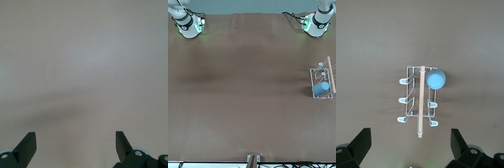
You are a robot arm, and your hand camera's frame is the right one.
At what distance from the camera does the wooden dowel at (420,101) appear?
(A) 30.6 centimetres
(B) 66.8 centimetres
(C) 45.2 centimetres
C
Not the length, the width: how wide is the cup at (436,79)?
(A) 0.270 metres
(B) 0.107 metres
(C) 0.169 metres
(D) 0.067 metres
D
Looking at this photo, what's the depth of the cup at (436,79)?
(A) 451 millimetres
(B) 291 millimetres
A
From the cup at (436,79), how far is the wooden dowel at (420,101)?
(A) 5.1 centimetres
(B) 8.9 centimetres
B
